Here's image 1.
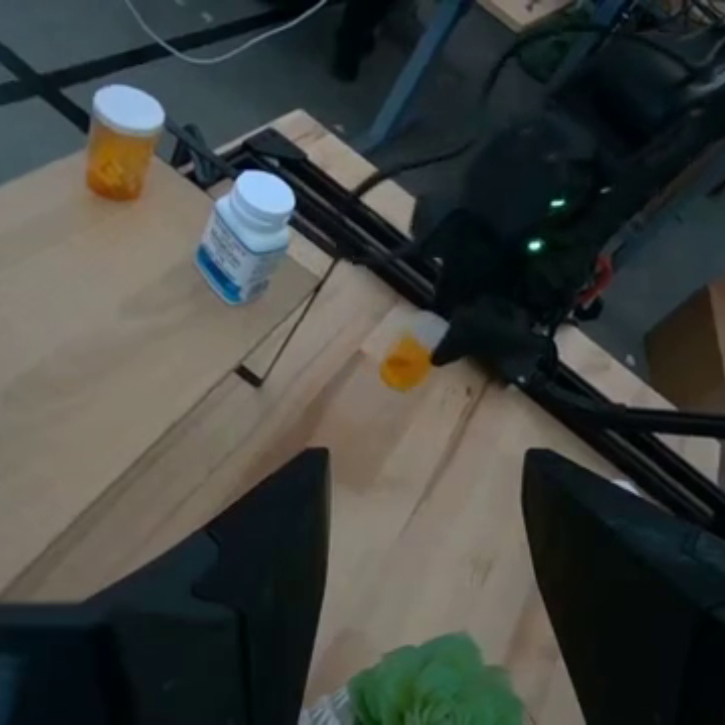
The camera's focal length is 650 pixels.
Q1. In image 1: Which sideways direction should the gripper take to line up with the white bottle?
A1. Left

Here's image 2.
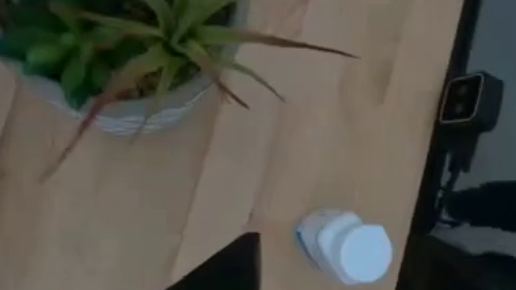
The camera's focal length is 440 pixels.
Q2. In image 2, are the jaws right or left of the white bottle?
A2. Left

